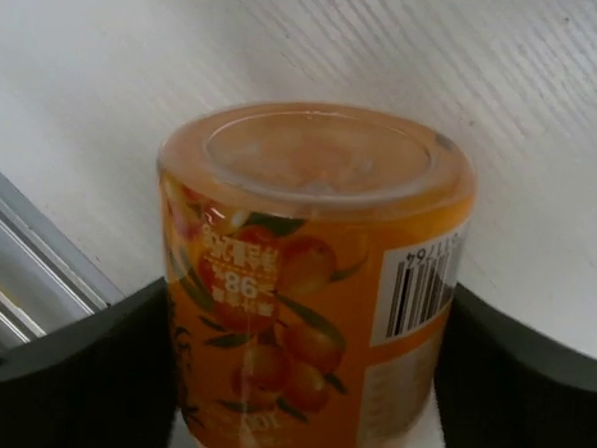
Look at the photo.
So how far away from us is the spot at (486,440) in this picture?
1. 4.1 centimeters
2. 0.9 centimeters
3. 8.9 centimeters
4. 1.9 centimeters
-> 3. 8.9 centimeters
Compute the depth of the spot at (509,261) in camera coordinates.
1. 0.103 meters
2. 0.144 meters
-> 2. 0.144 meters
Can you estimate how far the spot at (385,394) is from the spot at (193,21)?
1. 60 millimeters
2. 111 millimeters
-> 2. 111 millimeters
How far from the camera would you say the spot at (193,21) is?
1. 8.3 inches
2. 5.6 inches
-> 2. 5.6 inches
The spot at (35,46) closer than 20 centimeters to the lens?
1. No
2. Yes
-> 2. Yes
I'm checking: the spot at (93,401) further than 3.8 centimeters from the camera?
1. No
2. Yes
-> 2. Yes
